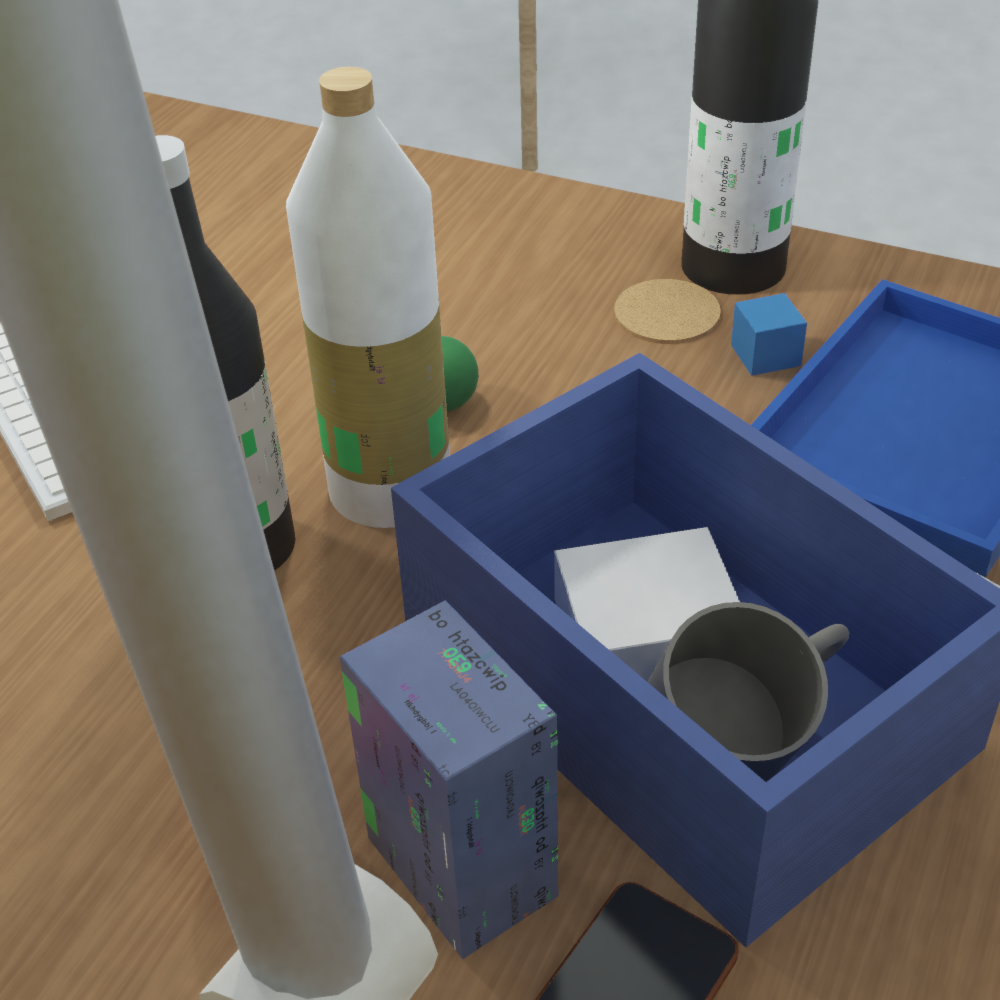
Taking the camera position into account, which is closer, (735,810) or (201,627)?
(201,627)

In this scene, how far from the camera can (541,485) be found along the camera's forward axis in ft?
3.05

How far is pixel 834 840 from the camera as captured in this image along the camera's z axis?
2.501ft

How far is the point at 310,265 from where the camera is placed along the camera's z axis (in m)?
0.87

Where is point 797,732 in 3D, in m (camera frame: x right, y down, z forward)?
(0.162, 0.127, 0.791)

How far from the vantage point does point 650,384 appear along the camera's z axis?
3.052ft

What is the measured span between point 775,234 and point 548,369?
0.22 metres

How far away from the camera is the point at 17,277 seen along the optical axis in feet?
1.16

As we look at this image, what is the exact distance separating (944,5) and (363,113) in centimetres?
255.5

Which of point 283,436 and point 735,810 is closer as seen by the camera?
point 735,810

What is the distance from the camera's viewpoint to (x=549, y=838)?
743mm

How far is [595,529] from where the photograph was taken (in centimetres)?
99.2

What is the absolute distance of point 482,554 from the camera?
811 millimetres

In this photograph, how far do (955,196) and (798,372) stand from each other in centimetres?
156.6

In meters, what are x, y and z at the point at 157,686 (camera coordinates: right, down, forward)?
(-0.106, 0.058, 0.449)

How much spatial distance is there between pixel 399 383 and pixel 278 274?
36.0 centimetres

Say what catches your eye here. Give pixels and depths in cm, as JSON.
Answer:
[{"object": "bottle", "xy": [368, 303], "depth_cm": 87.8}, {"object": "box", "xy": [455, 774], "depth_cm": 65.8}]

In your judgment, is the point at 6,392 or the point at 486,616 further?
the point at 6,392
